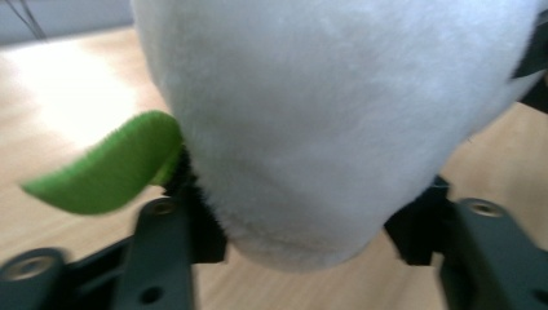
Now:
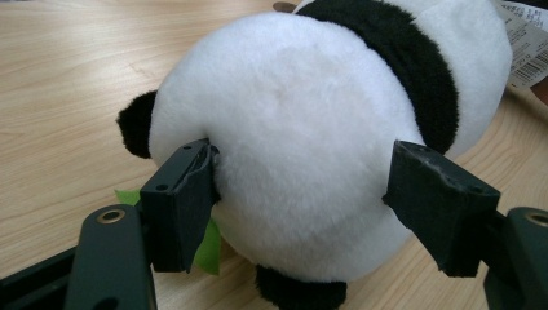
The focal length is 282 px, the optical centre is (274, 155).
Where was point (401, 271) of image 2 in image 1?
[336, 270]
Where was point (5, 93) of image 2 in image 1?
out of view
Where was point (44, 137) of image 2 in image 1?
out of view
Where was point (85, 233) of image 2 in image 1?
on the gripper
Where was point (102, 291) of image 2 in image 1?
on the gripper
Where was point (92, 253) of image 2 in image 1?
on the gripper
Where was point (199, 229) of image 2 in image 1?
on the gripper
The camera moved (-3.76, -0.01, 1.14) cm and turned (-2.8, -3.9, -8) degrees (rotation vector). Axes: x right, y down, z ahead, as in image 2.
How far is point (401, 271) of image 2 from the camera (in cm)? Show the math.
Same point in image 1: (336, 270)
Lens distortion: small
Without the rotation = (336, 270) rotated by (2.8, 3.9, 8) degrees = (339, 265)
Disparity in x = 339 − 401 = -62 px
Pixels from centre = 339 − 274 = 65 px
Depth = (focal length × move right − pixels from centre × move ahead) ÷ disparity = (282 × (-3.76) − 65 × 1.14) ÷ (-62) = (-1060.32 − 74.1) ÷ (-62) = -1134.42 ÷ (-62) = 18.3 cm
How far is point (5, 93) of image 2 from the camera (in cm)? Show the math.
Same point in image 1: out of view, so can't triangulate
Depth by eye ≈ 20.5 cm
